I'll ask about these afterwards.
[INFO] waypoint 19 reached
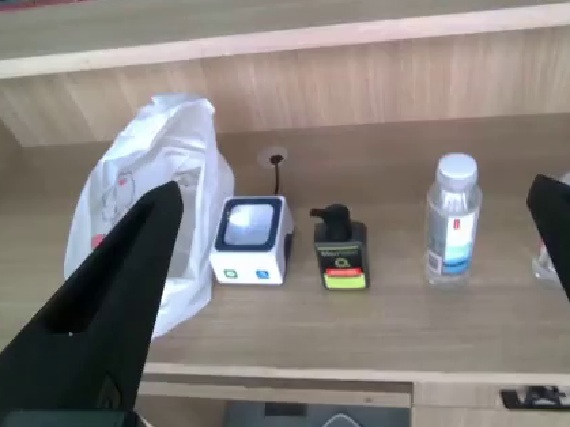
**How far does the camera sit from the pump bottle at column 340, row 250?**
51.9 centimetres

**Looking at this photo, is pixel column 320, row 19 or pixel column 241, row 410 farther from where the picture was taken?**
pixel column 241, row 410

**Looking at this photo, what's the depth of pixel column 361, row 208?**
68.2 centimetres

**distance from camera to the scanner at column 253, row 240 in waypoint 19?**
59.2 centimetres

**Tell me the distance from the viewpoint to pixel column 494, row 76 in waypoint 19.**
71.1 centimetres

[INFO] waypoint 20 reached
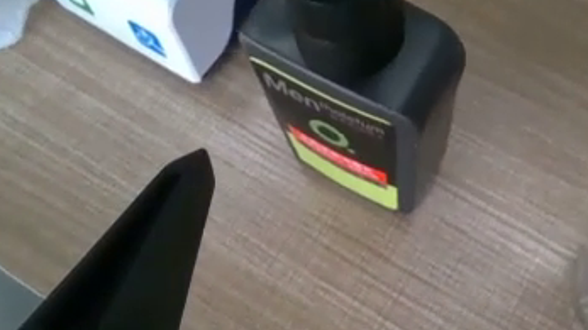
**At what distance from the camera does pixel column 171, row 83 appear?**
28.7 centimetres

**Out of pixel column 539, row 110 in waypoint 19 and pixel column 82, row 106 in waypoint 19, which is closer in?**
pixel column 539, row 110 in waypoint 19

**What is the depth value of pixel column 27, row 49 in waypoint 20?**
30.7 centimetres

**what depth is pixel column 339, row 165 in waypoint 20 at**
22.1 centimetres

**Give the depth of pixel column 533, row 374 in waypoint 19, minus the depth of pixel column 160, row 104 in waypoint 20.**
18.6 centimetres

